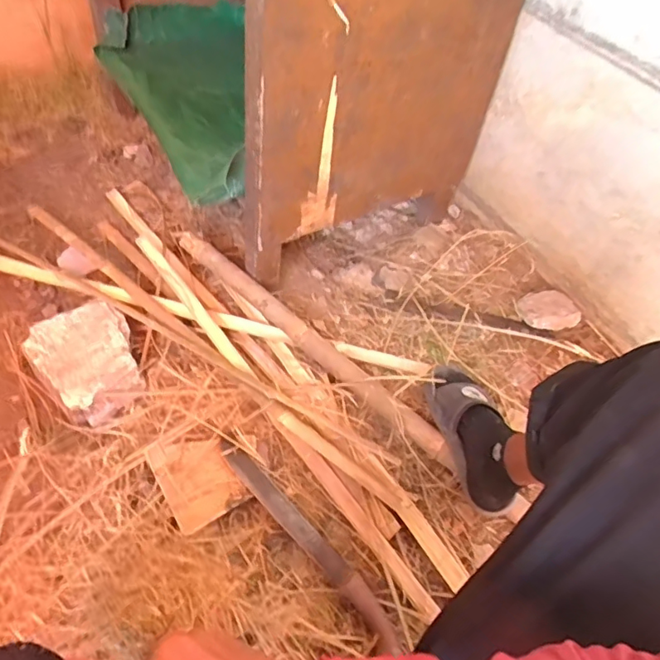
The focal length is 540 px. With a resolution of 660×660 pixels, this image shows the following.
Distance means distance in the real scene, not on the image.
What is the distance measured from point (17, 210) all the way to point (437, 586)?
114.6 cm

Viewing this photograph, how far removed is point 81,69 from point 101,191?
502 millimetres

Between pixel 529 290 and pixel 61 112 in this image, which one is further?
pixel 61 112

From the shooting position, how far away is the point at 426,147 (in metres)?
1.076

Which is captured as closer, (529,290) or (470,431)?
(470,431)

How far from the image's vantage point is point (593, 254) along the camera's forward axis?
1045mm

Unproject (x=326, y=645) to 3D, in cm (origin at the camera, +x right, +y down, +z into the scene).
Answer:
(-0.5, 42.7, 72.9)

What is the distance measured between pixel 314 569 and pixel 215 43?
1.366 metres

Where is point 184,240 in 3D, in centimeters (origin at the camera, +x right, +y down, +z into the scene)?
(-28.8, -17.6, 106.4)

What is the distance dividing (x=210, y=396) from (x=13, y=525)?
0.345 meters

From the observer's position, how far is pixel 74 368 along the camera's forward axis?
2.920 feet

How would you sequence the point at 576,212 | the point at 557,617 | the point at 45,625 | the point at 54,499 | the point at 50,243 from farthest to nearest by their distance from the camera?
the point at 50,243 > the point at 576,212 > the point at 54,499 > the point at 45,625 > the point at 557,617

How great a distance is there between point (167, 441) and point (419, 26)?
0.770m

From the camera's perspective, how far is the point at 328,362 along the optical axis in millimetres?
950

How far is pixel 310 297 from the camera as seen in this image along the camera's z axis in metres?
1.095

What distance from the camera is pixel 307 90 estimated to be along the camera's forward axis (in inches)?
31.56

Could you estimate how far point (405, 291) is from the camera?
1.134 metres

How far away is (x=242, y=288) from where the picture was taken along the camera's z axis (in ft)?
3.301

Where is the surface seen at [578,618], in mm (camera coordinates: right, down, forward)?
(178, 207, 386)

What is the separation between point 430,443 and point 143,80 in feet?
3.229

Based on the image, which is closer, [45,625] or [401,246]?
[45,625]

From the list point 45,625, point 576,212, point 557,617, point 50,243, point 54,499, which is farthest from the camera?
point 50,243

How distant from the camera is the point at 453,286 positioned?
3.818 ft
